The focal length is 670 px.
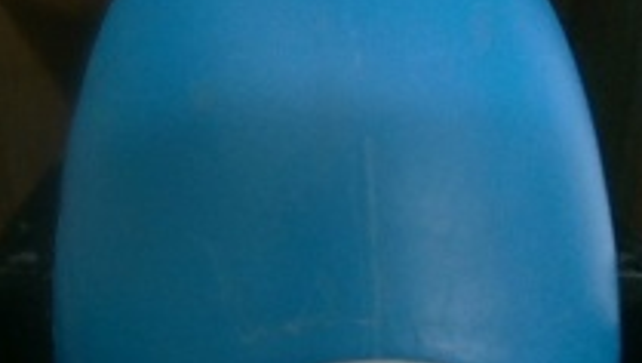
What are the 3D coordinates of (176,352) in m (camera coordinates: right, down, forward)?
(-0.014, 0.016, 0.063)

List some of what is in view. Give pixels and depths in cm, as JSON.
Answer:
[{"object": "blue bottle", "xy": [333, 167], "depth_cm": 6.6}]

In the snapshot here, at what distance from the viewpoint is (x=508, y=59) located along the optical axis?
0.073 meters

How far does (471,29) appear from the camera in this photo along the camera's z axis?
0.072 meters

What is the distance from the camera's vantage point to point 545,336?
0.228 feet

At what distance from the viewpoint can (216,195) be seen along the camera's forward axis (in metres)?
0.065

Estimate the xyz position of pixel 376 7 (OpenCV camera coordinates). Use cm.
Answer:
(0.6, -1.8, 7.0)

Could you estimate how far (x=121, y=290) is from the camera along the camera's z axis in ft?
0.214

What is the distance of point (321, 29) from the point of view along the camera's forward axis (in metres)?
0.069

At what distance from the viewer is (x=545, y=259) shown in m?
0.071

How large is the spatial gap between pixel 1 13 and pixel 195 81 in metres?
0.060

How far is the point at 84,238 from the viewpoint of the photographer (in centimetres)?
6.8

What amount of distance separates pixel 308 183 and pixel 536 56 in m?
0.029

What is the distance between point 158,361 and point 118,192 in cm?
1.7

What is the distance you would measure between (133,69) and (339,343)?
0.035 metres
